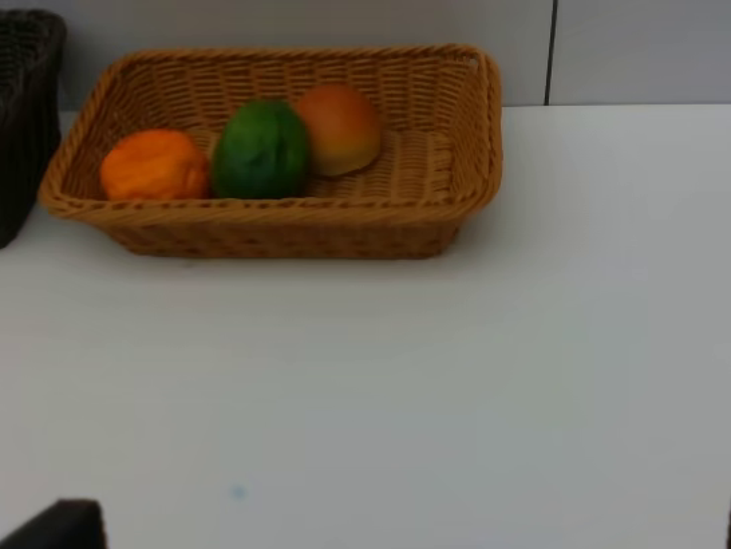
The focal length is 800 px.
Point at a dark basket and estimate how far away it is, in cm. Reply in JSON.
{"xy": [11, 47], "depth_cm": 61.4}
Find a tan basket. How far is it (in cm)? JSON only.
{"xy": [400, 208], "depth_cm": 48.1}
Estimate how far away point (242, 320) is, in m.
0.52
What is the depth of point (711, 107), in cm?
63.7
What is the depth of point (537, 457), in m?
0.43
